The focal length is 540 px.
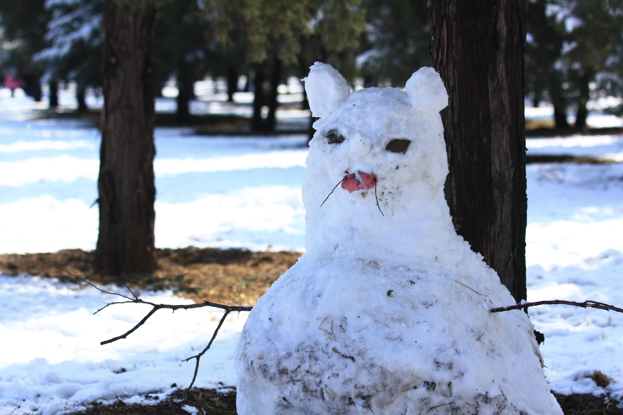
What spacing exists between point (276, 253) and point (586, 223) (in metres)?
4.74

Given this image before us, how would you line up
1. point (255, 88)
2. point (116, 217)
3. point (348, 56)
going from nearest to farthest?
1. point (116, 217)
2. point (348, 56)
3. point (255, 88)

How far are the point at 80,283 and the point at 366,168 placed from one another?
4339 millimetres

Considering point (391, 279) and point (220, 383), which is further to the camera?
point (220, 383)

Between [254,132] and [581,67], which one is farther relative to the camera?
[254,132]

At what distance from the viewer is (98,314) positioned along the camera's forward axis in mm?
4637

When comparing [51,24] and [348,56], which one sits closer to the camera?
[348,56]

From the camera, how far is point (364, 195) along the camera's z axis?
2.26 metres

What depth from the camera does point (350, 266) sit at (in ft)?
7.14

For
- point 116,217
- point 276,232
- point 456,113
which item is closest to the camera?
point 456,113

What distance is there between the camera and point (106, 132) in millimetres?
5496

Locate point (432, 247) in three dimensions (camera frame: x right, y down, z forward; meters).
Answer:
(0.51, 0.17, 2.25)

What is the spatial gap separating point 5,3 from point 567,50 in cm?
2214

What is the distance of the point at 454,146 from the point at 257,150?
12.6 meters

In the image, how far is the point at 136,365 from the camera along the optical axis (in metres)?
3.81

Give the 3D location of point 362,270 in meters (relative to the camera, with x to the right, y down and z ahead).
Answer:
(0.21, 0.25, 2.16)

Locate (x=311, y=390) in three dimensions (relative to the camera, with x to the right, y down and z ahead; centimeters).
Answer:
(0, 70, 204)

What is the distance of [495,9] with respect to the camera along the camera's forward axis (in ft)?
9.71

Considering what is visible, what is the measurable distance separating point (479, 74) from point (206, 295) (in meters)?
3.37

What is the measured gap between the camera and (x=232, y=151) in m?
15.2

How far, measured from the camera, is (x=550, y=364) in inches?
149

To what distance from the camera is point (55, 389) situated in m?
3.36

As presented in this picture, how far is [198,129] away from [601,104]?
72.7 ft
